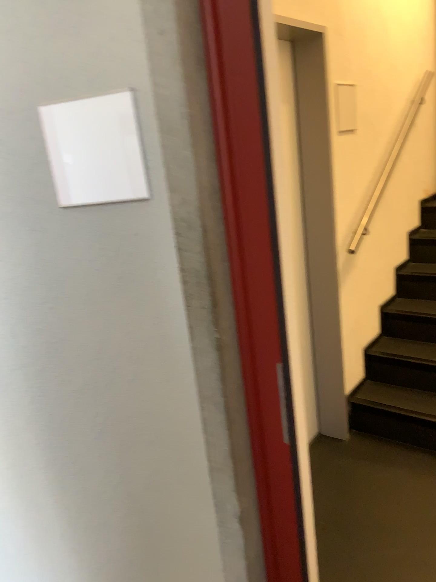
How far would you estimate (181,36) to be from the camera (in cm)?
87

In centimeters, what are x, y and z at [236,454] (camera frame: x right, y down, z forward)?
(5, 40, 114)

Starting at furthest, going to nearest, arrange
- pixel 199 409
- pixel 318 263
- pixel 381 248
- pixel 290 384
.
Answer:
pixel 381 248, pixel 318 263, pixel 290 384, pixel 199 409

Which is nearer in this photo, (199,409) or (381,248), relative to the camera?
(199,409)

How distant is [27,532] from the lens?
1402 millimetres

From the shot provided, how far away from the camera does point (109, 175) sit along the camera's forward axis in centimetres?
101

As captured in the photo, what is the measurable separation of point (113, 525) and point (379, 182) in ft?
8.06

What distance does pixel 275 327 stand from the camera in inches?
44.8

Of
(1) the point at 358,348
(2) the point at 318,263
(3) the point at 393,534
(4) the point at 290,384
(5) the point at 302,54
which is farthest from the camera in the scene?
(1) the point at 358,348

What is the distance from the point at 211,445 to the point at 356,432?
5.82 ft

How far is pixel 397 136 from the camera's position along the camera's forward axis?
300cm

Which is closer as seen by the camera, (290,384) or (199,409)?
(199,409)

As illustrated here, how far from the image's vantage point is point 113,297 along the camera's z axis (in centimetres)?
110

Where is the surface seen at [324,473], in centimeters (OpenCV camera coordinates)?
(52, 91, 235)

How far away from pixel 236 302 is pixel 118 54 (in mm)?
561

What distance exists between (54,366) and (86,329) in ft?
0.47

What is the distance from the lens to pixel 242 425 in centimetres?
115

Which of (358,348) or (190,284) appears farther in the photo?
(358,348)

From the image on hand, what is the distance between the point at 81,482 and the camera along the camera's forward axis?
1.29 meters

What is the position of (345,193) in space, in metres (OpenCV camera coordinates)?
(0.65, -0.47, 2.47)

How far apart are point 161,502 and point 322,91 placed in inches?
70.8

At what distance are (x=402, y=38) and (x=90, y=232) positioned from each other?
280 cm

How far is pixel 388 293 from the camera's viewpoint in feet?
10.1
